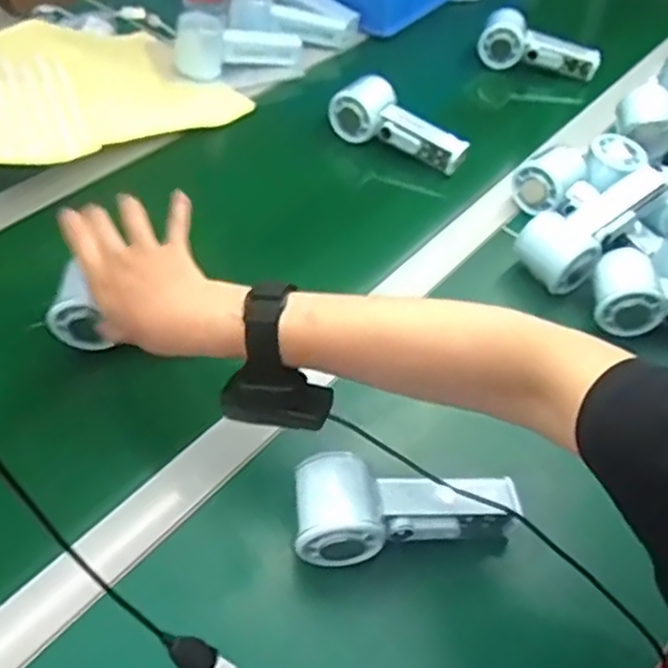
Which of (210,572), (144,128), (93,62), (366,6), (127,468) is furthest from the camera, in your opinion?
(366,6)

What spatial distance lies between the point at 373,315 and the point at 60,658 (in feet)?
0.93

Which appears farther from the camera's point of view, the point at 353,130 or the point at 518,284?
the point at 353,130

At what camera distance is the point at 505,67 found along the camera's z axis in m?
0.98

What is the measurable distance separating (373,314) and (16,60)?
573 mm

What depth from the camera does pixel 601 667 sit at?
0.46 meters

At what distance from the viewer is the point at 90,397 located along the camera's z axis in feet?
2.04

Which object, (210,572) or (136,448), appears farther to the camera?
(136,448)

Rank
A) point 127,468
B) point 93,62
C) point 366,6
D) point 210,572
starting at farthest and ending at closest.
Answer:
point 366,6 > point 93,62 > point 127,468 > point 210,572

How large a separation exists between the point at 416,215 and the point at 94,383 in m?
0.42

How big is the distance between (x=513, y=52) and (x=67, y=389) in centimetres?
73.4

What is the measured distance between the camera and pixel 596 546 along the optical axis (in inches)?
18.73

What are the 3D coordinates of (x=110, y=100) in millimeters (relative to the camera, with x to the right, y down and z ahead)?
(-239, -249, 751)

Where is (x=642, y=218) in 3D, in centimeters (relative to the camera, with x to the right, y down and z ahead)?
(30.8, -11.5, 69.5)

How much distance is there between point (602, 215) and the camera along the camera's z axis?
0.70m

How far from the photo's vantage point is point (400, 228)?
0.85 metres

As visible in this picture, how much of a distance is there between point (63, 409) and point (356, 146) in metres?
0.44

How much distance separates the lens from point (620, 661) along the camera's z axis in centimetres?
45.4

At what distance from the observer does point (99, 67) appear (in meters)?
0.80

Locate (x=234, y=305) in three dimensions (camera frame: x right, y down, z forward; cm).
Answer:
(-6.1, -1.7, 42.8)

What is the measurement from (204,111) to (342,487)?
52.0cm

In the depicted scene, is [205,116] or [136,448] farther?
[205,116]

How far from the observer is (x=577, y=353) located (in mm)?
374
